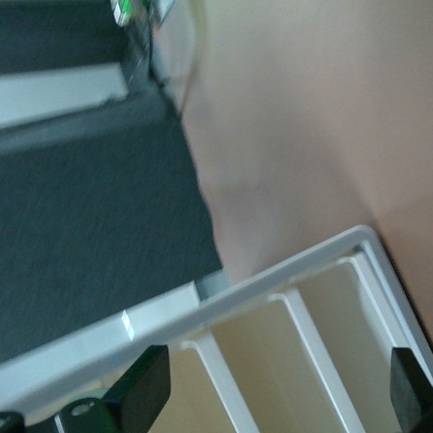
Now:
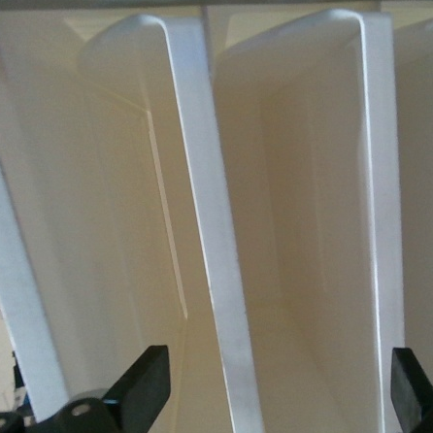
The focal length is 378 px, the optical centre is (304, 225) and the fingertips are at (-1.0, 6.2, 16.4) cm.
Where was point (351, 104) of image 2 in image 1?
[291, 331]
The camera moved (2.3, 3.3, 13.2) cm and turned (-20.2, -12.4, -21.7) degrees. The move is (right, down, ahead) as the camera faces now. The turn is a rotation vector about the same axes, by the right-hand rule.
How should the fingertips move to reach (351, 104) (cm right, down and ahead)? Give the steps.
In image 1: (291, 331)
Lens distortion: small
Without the rotation = (291, 331) rotated by (20.2, 12.4, 21.7) degrees = (359, 201)
Parallax in y = 201 - 104 = 97 px
Pixels from centre = 201 - 225 = -24 px
Depth = (focal length * move down - pixels from centre * move ahead) / parallax = (378 * 3.3 - (-24) * 13.2) / 97 = (1247.4 - (-316.8)) / 97 = 1564.2 / 97 = 16.1 cm
Right of the camera = (x - centre x) * depth / focal length = (351 - 304) * 16.1 / 378 = 2.0 cm
Down from the camera = (y - centre y) * depth / focal length = (104 - 225) * 16.1 / 378 = -5.2 cm
From the fingertips = (right, down, depth) - fingertips = (2.0, -5.2, 16.1) - (-1.0, 6.2, 16.4) = (3.0, -11.4, -0.3) cm
Would closing now pinch that exact spot? no
